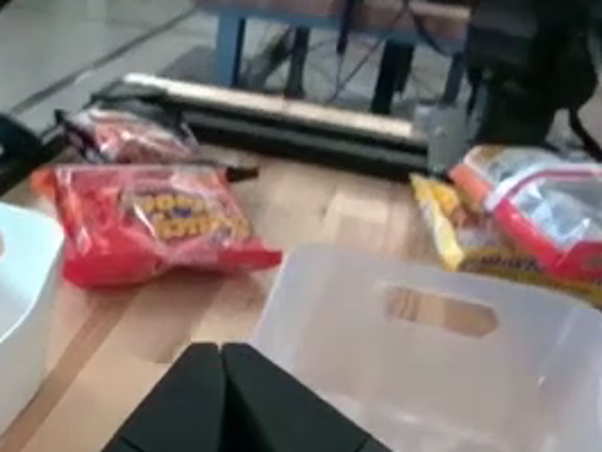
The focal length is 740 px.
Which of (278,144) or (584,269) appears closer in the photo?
(584,269)

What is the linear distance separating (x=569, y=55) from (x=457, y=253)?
20.0 centimetres

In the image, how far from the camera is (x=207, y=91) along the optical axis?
0.847 m

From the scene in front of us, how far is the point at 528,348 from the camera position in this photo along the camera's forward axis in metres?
0.352

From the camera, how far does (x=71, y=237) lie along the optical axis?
1.445 feet

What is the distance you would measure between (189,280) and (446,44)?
1286mm

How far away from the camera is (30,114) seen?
10.264 ft

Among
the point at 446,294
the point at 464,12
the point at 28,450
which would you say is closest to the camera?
the point at 28,450

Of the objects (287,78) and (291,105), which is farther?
(287,78)

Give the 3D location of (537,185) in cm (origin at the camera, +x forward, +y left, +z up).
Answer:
(48.0, -13.9, 2.4)

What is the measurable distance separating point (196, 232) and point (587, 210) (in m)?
0.233

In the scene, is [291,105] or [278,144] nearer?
[278,144]

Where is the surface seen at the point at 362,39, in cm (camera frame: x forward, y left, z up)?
(166.3, -12.3, 40.3)

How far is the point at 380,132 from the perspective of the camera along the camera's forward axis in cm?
73.5

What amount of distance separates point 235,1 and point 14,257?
1421mm

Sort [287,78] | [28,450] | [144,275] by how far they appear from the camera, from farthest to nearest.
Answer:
[287,78] → [144,275] → [28,450]

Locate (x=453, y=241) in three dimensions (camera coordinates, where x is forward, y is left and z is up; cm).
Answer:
(51.0, -9.6, -1.1)

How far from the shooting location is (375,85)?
2915 millimetres

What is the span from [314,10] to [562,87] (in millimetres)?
1114

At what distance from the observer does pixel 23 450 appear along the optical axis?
1.004 feet

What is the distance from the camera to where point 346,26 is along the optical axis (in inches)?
64.93

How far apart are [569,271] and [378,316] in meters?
0.150

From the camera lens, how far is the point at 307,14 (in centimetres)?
165.3
